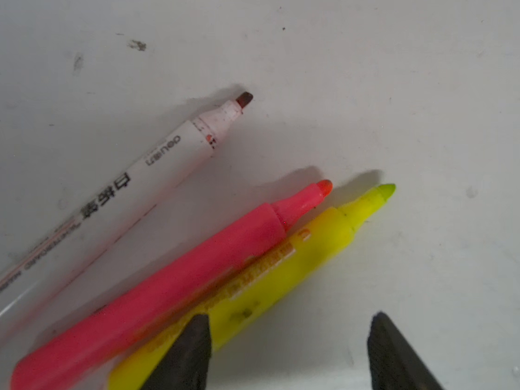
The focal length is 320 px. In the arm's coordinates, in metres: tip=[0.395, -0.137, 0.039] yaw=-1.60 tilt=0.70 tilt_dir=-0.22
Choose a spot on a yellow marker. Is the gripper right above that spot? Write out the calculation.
Yellow marker: pixel (269, 278)
Where the gripper would land: (273, 306)
Error right in the picture ≈ -0.003 m
Error up in the picture ≈ 0.012 m
Picture right, in the arm's axes = (cos(yaw), sin(yaw)) = (cos(-1.60), sin(-1.60)) = (-0.029, -1.000)
Picture up, in the arm's axes = (-sin(yaw), cos(yaw)) = (1.000, -0.029)
Move = error right * picture right + error up * picture up = -0.003 * (-0.029, -1.000) + 0.012 * (1.000, -0.029) = (0.012, 0.003) m
Target = tip + move = (0.395, -0.137) + (0.012, 0.003) = (0.407, -0.134) m
Length of the move = sqrt(0.012^2 + 0.003^2) = 0.012 m
Lined up (within 0.02 m)? 0.012 < 0.02, so yes
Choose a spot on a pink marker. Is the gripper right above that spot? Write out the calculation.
Pink marker: pixel (126, 321)
Where the gripper would land: (273, 306)
Error right in the picture ≈ -0.050 m
Error up in the picture ≈ 0.001 m
Picture right, in the arm's axes = (cos(yaw), sin(yaw)) = (cos(-1.60), sin(-1.60)) = (-0.029, -1.000)
Picture up, in the arm's axes = (-sin(yaw), cos(yaw)) = (1.000, -0.029)
Move = error right * picture right + error up * picture up = -0.050 * (-0.029, -1.000) + 0.001 * (1.000, -0.029) = (0.002, 0.050) m
Target = tip + move = (0.395, -0.137) + (0.002, 0.050) = (0.397, -0.087) m
Length of the move = sqrt(0.002^2 + 0.050^2) = 0.050 m
Lined up (within 0.02 m)? 0.050 >= 0.02, so no
